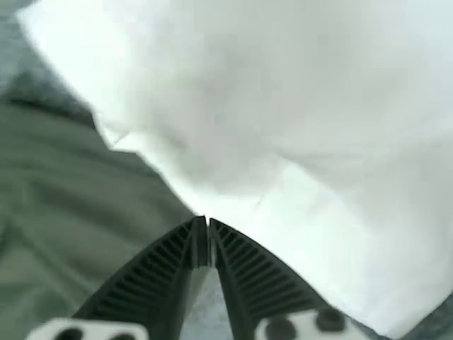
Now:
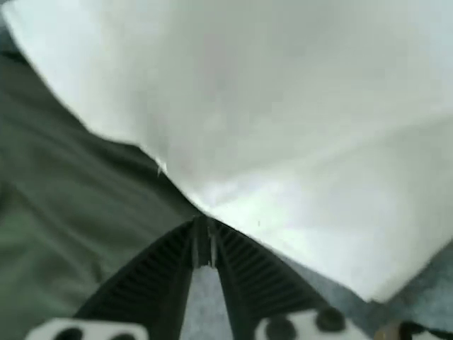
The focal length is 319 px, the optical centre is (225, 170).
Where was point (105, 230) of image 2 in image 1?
[103, 270]
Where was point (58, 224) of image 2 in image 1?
[57, 263]
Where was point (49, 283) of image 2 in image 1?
hidden
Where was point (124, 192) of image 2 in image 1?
[122, 231]
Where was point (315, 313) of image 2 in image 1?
on the gripper
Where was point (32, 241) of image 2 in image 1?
[32, 280]
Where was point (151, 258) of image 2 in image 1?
on the gripper
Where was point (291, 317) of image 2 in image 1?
on the gripper
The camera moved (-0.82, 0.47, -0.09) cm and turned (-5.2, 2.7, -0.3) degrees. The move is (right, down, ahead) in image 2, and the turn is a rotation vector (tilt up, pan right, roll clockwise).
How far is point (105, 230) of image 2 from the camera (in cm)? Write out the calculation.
Match in image 1: (103, 270)
Lens distortion: small
With the camera's turn undone = (103, 270) rotated by (5.2, -2.7, 0.3) degrees = (88, 240)
Disparity in x = 88 - 105 = -17 px
Pixels from centre = 88 - 225 = -137 px
Depth = (focal length * move right - pixels from centre * move ahead) / disparity = (319 * (-0.82) - (-137) * (-0.09)) / (-17) = (-261.58 - 12.33) / (-17) = -273.91 / (-17) = 16.1 cm
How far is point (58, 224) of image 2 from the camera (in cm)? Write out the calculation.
Match in image 1: (57, 263)
Lens distortion: small
With the camera's turn undone = (57, 263) rotated by (5.2, -2.7, 0.3) degrees = (41, 233)
Disparity in x = 41 - 58 = -17 px
Pixels from centre = 41 - 225 = -184 px
Depth = (focal length * move right - pixels from centre * move ahead) / disparity = (319 * (-0.82) - (-184) * (-0.09)) / (-17) = (-261.58 - 16.56) / (-17) = -278.14 / (-17) = 16.4 cm
